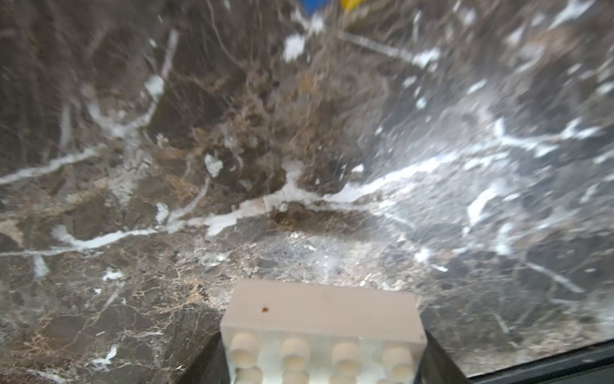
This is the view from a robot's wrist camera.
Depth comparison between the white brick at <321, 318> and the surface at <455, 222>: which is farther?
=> surface at <455, 222>
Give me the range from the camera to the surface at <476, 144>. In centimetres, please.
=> 12.0
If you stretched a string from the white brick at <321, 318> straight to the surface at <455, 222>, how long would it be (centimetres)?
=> 9.3
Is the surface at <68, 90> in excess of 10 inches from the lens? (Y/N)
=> N
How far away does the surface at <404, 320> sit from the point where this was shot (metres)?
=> 0.082
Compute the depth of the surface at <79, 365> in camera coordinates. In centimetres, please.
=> 18.6
